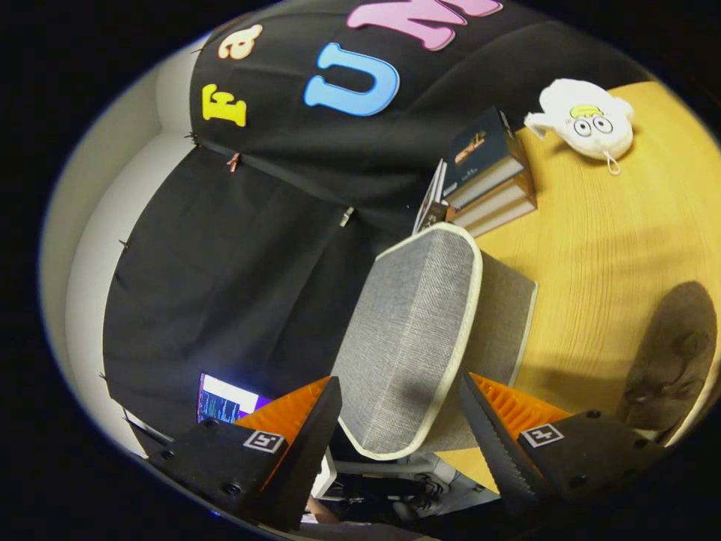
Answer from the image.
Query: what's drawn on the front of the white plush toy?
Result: a cartoon face with big round eyes
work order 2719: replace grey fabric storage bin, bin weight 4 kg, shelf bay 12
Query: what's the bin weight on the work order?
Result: 4 kg
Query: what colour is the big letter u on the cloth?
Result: light blue
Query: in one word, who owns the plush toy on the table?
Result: unknown
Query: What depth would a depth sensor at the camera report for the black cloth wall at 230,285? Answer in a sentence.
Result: I'd estimate 113.6 centimetres.
